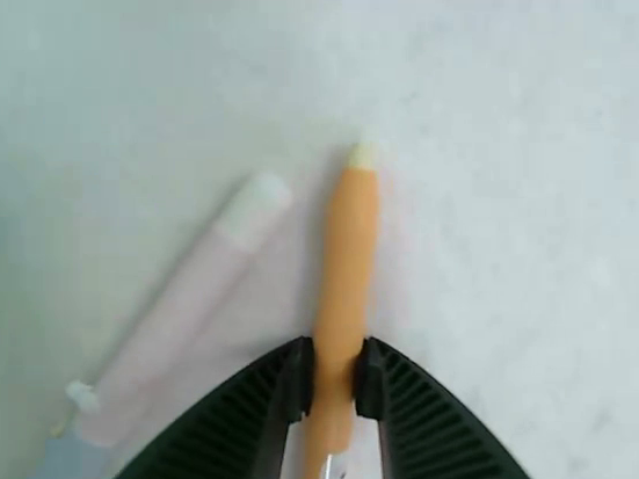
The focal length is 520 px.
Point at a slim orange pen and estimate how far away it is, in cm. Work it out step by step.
Position in the image: (349, 249)
Edge pixels: (314, 347), (359, 351)
Apparent size = √((359 - 314)² + (351 - 347)²) = 45 px
Physical size ≈ 1.1 cm
Distance = focal length × physical size / apparent size = 520 × 1.1 / 45 = 12.7 cm
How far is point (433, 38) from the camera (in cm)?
11.3
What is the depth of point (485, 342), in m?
0.128
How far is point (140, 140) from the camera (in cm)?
11.8
